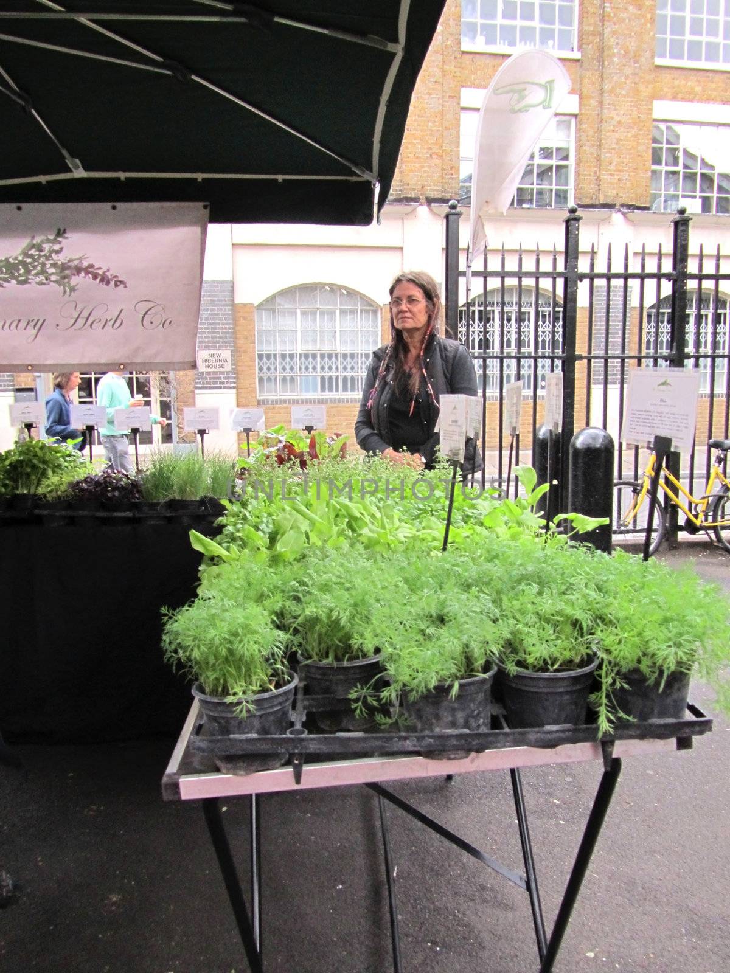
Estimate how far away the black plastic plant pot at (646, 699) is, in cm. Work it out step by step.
Endpoints: (611, 693), (688, 696)
True size ≈ 15.0 cm
Size in pixels = √((688 - 611)² + (696 - 693)²) = 77 px
Focal length ≈ 690 px
Distance from the camera = focal length × true size / size in pixels = 690 × 15.0 / 77 = 134.4 cm
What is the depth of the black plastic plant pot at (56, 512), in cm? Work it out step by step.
Endpoints: (31, 516), (75, 514)
True size ≈ 16.1 cm
Size in pixels = √((75 - 31)² + (516 - 514)²) = 44 px
Distance from the camera = focal length × true size / size in pixels = 690 × 16.1 / 44 = 252.5 cm
